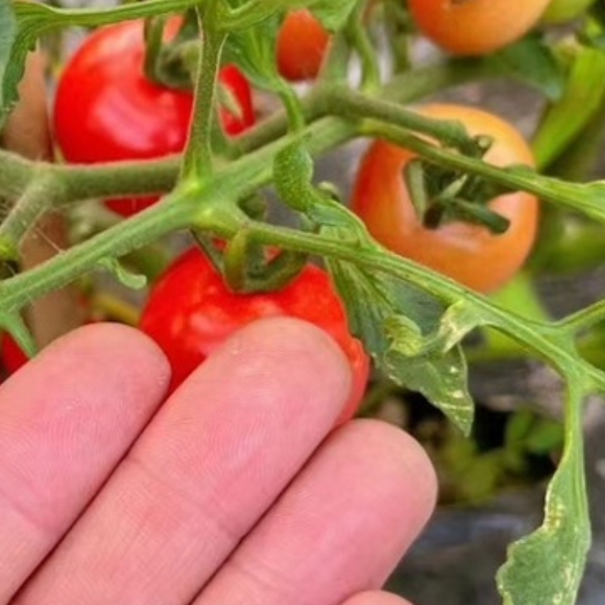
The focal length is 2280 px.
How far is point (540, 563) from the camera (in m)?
0.32
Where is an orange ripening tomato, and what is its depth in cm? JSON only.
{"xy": [451, 235], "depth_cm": 39.2}
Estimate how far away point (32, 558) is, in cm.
39.0
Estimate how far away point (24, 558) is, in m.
0.39
